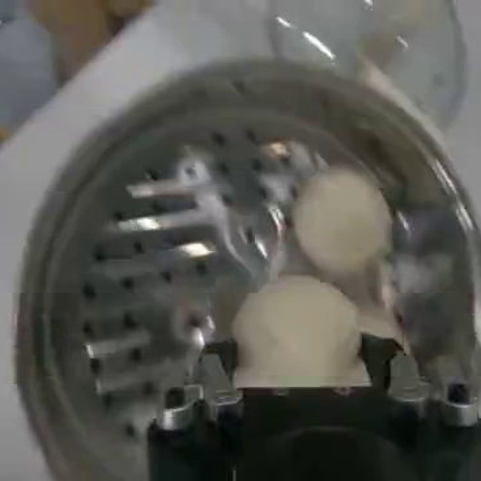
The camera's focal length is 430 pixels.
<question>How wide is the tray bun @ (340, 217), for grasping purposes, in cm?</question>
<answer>That'd be about 6.8 cm.</answer>
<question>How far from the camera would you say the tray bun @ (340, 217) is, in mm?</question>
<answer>Looks like 296 mm.</answer>
